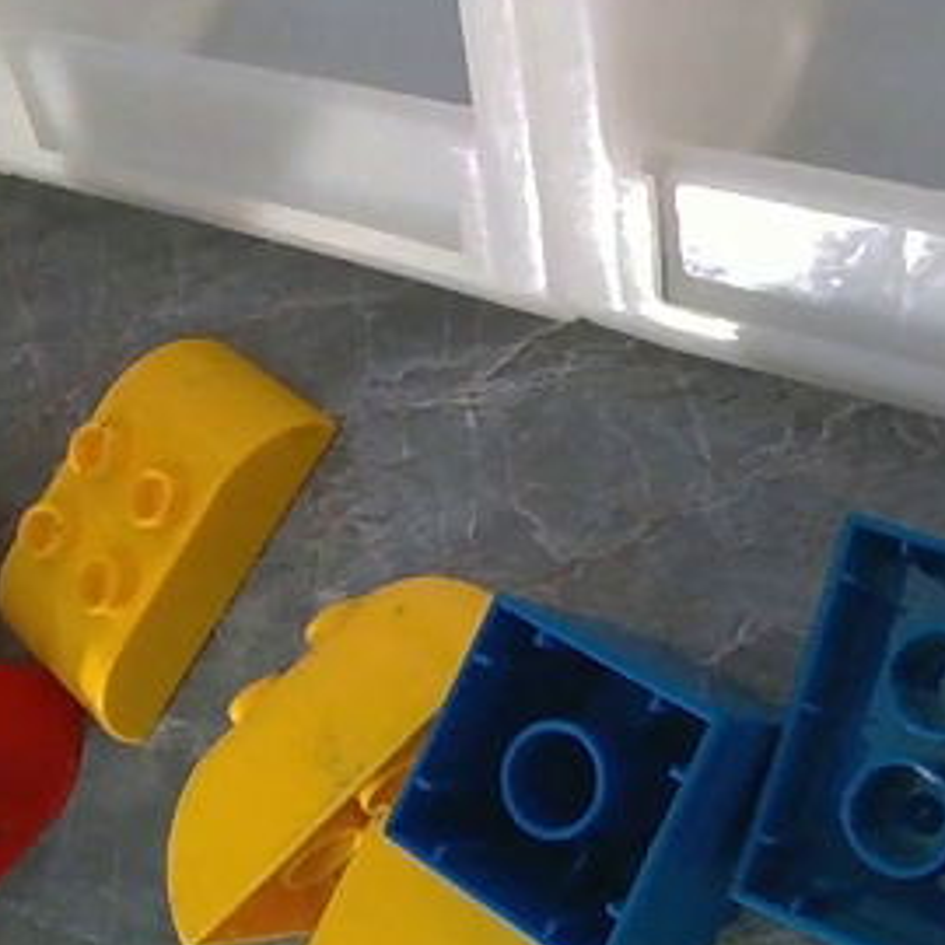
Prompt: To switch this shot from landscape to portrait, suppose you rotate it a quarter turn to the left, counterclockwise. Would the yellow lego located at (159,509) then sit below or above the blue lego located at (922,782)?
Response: below

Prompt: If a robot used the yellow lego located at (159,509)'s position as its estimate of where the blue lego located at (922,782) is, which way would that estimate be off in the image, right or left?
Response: left

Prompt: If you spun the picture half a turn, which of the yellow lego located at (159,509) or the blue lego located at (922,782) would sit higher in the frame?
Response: the blue lego

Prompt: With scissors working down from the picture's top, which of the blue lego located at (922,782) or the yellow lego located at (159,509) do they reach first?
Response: the yellow lego

